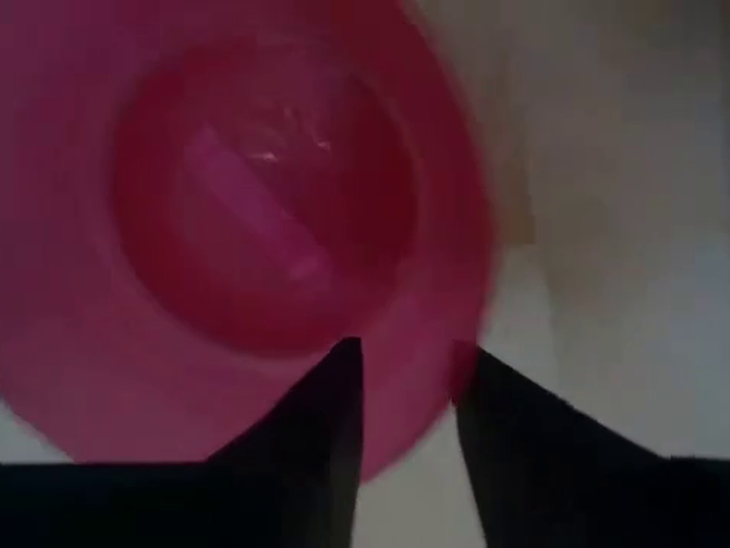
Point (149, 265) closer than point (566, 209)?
no

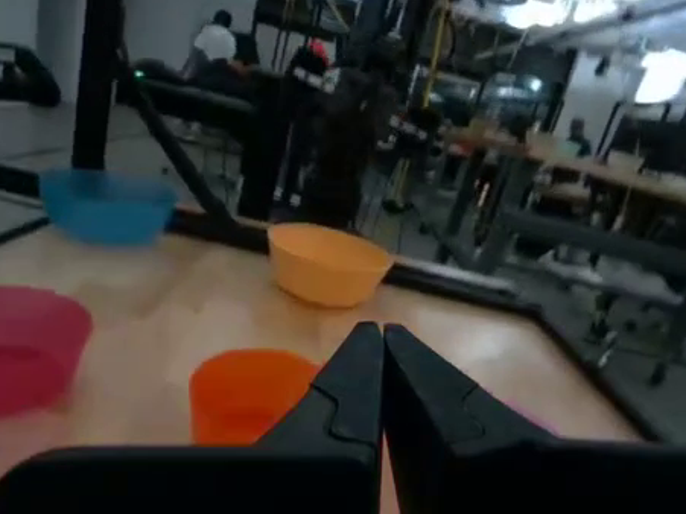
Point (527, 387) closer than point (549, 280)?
yes

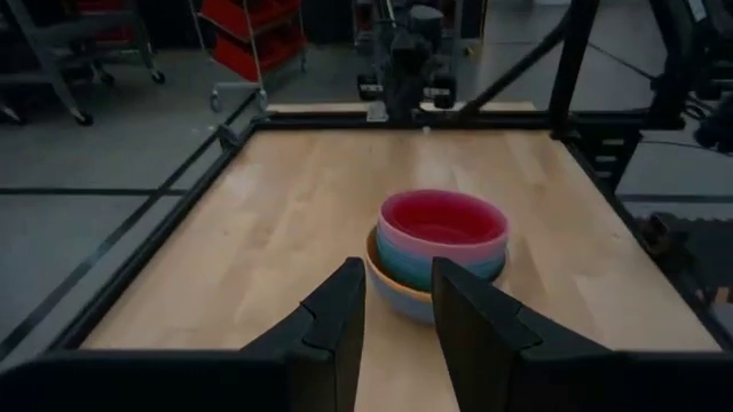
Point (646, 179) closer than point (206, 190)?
no

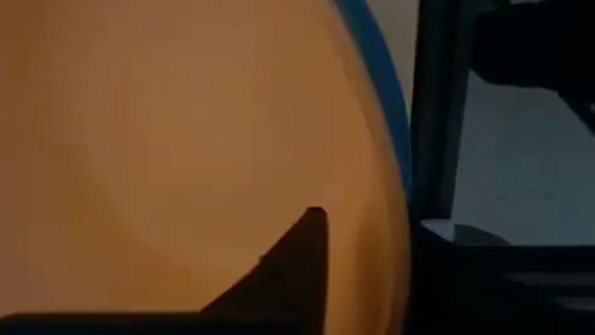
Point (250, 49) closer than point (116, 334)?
no

